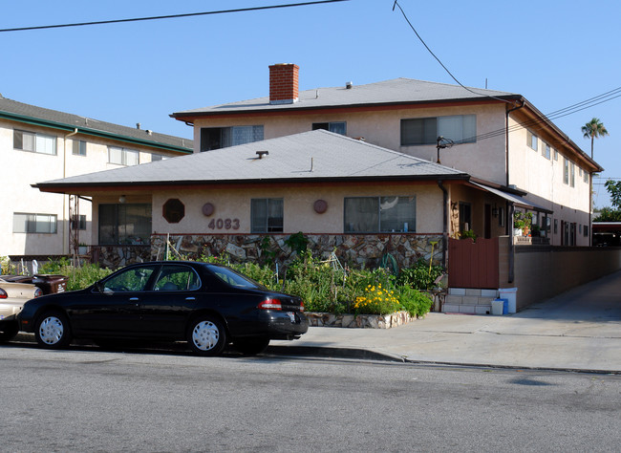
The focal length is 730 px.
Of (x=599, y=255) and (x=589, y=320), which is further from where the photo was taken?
(x=599, y=255)

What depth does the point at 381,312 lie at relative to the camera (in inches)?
619

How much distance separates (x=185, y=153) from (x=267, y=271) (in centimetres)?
2760

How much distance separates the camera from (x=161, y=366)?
10656mm

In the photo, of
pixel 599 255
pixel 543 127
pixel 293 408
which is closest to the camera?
pixel 293 408

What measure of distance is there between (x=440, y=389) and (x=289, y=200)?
13.1 meters

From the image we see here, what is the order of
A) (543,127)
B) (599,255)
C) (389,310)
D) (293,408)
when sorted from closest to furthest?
(293,408) < (389,310) < (543,127) < (599,255)

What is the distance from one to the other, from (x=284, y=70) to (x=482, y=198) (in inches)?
380

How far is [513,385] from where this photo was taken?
938 centimetres

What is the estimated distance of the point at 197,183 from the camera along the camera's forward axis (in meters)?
21.6

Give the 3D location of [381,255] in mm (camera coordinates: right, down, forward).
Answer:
(1995, 817, 20469)

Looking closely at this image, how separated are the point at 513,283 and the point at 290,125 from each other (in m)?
11.9

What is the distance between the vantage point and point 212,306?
38.9 ft

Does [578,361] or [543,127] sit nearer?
[578,361]

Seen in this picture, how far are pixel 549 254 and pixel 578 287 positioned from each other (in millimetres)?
6242

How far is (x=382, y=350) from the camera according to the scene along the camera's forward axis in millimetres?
12375

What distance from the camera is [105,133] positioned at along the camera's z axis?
121 ft

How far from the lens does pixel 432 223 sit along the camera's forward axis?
20.1 m

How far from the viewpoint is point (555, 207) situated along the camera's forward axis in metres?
33.8

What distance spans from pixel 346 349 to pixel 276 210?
9794mm

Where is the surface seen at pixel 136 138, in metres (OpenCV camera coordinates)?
(-9.41, -4.77, 39.44)

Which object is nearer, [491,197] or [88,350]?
[88,350]

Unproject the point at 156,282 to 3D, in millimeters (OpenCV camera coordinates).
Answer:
(-2621, 949, 12406)
